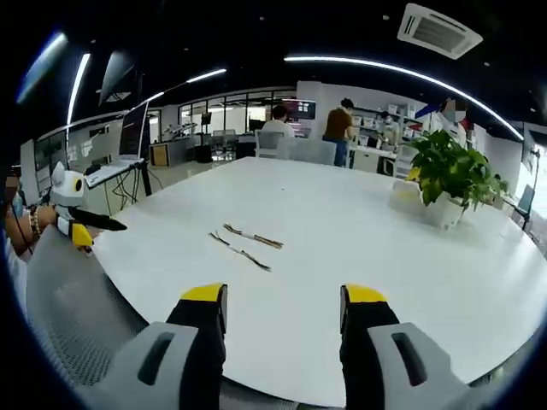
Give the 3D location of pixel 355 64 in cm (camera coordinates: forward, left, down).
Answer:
(327.3, -197.8, -373.0)

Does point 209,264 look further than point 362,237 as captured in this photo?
No

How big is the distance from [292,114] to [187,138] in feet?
10.939

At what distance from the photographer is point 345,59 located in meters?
2.760

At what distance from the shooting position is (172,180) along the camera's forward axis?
317.2cm

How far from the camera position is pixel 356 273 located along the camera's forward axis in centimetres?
29.8

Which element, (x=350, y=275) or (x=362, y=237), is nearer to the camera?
(x=350, y=275)

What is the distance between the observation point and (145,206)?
520 millimetres

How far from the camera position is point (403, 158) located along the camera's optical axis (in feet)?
7.437

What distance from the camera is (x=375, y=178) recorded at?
0.935 metres

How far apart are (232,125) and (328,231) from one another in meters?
6.454

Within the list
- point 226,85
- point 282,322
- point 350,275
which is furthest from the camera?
point 226,85

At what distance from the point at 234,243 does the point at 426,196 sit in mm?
575

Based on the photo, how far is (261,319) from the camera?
217mm

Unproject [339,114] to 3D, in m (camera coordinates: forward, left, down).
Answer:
(2.204, -0.842, -1.308)

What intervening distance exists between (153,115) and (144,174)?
20.473ft

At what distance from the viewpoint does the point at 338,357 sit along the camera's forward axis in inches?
6.28
